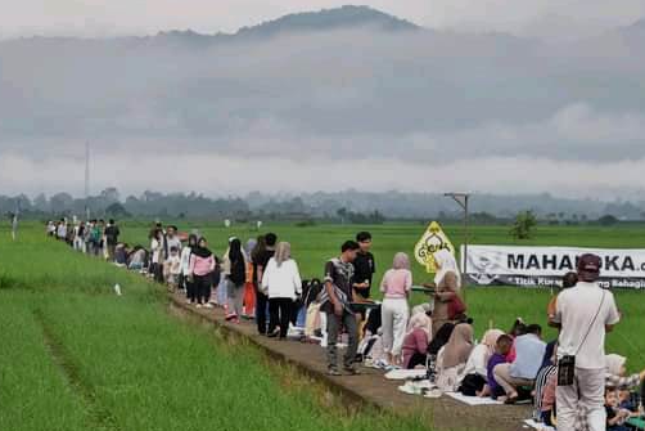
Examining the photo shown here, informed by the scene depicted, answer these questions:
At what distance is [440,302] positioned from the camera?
13824 mm

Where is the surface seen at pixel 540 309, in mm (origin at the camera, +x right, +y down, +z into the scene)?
(3896, 1678, 24362)

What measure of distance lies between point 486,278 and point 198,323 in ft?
33.1

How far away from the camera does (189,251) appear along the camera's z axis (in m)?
26.9

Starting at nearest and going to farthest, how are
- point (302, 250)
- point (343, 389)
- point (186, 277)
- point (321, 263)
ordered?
point (343, 389) → point (186, 277) → point (321, 263) → point (302, 250)

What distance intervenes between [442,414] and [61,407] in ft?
10.6

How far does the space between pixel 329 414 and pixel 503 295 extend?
16.3 m

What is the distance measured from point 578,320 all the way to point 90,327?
516 inches

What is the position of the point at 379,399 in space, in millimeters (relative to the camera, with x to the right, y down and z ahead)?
(497, 1598, 11854)

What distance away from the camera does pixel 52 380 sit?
1378 cm

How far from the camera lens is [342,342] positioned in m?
17.2

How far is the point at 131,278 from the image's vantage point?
109 ft

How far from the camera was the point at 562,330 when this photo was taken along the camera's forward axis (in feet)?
29.1

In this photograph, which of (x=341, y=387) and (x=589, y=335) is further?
(x=341, y=387)

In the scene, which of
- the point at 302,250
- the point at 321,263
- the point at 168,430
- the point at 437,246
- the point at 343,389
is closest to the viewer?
the point at 168,430

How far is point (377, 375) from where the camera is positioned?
14.2m

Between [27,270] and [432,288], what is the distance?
23.3 meters

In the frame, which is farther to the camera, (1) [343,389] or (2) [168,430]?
(1) [343,389]

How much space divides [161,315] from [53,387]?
33.0 ft

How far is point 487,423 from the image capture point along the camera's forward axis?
35.0 ft

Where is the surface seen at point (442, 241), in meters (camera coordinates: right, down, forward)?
(1.75, 0.37, 19.80)

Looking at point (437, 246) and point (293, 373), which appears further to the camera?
point (437, 246)

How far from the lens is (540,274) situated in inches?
1213
